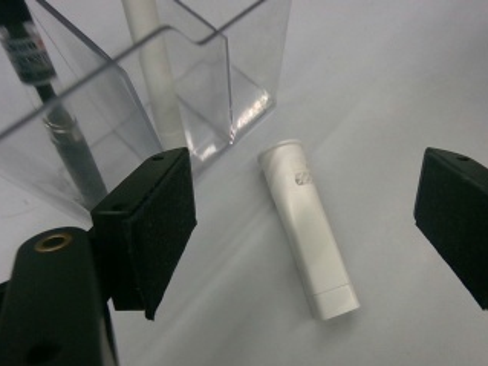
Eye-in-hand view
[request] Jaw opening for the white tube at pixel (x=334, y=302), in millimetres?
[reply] 20 mm
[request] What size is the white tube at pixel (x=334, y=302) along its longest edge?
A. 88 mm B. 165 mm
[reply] A.
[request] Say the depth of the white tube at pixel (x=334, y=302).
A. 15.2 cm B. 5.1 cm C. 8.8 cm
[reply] A.
